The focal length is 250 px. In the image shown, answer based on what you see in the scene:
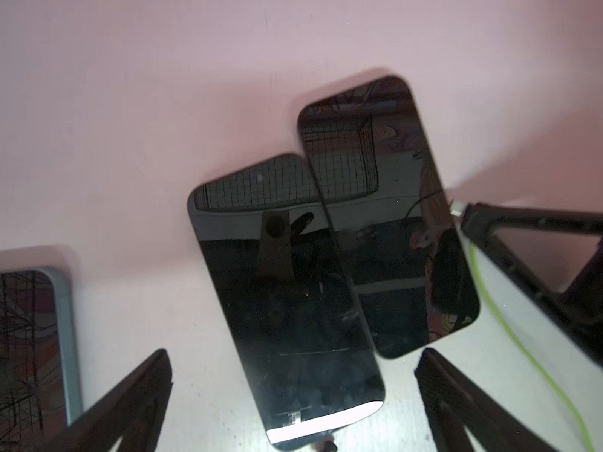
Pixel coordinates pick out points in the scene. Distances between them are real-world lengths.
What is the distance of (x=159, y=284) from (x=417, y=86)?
19.1 cm

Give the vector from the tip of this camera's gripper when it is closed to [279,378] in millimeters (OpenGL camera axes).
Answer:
(-9, -31, -47)

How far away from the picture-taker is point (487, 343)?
0.536ft

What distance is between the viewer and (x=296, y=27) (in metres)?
0.152

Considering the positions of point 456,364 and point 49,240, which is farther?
point 456,364

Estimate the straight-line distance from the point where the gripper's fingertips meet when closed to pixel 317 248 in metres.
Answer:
0.064

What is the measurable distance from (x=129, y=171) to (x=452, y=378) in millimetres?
170

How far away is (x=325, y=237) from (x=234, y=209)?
0.054 metres

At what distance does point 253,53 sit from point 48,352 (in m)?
0.188

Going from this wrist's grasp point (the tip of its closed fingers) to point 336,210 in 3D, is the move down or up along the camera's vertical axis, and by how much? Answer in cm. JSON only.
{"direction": "up", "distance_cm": 5.7}

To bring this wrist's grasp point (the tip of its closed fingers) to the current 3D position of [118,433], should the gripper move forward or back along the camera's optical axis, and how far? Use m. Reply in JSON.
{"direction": "back", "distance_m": 0.027}

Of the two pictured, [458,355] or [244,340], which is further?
[458,355]

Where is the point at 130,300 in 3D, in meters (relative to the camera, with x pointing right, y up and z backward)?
(-0.095, -0.039, -0.138)

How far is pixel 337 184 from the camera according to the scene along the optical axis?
0.487 ft

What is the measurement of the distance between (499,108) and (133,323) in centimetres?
25.3

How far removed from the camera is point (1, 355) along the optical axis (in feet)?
0.400

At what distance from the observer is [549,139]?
169 mm

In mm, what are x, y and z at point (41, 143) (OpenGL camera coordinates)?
(-143, 43, -133)

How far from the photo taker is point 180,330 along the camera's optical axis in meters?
0.141

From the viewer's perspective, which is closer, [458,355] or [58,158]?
[58,158]

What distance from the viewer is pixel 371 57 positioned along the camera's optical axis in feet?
0.516

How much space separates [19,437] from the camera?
123 mm

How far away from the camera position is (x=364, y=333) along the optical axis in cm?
14.9

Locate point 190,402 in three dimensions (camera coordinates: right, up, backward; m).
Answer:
(-0.062, -0.093, -0.141)
